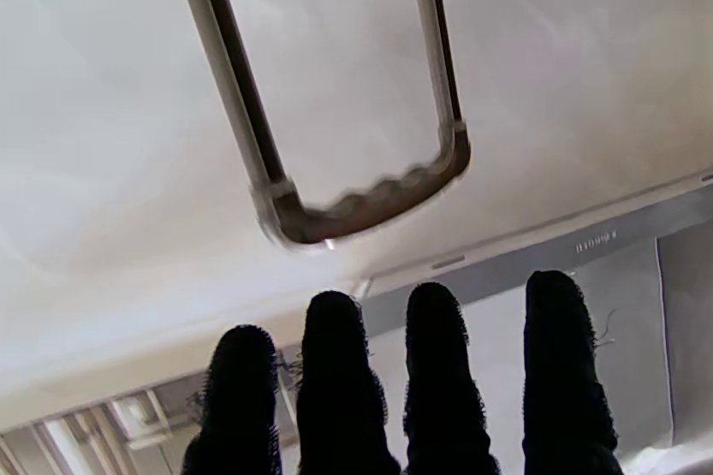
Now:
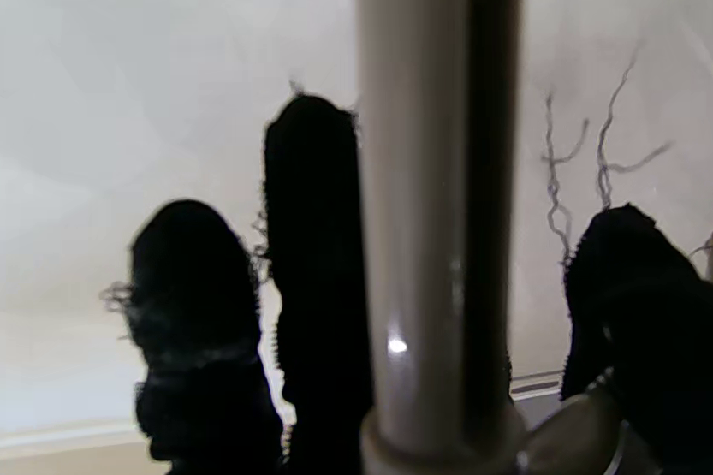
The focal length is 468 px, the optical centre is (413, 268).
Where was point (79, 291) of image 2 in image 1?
[123, 251]
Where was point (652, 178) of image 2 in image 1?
[501, 99]
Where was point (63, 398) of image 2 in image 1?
[129, 322]
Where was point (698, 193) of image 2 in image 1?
[539, 103]
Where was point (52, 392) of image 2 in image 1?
[122, 319]
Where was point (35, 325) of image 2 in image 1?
[101, 277]
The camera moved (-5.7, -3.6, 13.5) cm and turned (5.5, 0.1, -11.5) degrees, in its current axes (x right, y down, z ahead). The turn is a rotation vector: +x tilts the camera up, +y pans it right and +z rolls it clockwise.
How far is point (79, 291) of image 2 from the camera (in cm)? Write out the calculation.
In image 1: (123, 251)
Lens distortion: small
Corrected for the turn = (123, 251) rotated by (-5.5, -0.1, 11.5) degrees = (128, 238)
Parallax in y = 238 - 291 = -53 px
Pixels from centre = 238 - 268 = -30 px
Depth = (focal length * move down - pixels from centre * move ahead) / parallax = (468 * (-3.6) - (-30) * 13.5) / (-53) = (-1684.8 - (-405)) / (-53) = -1279.8 / (-53) = 24.1 cm
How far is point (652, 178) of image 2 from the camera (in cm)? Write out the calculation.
In image 1: (501, 99)
Lens distortion: small
Corrected for the turn = (501, 99) rotated by (-5.5, -0.1, 11.5) degrees = (524, 168)
Parallax in x = 524 - 652 = -128 px
Pixels from centre = 524 - 413 = 111 px
Depth = (focal length * move right - pixels from centre * move ahead) / parallax = (468 * (-5.7) - 111 * 13.5) / (-128) = (-2667.6 - 1498.5) / (-128) = -4166.1 / (-128) = 32.5 cm
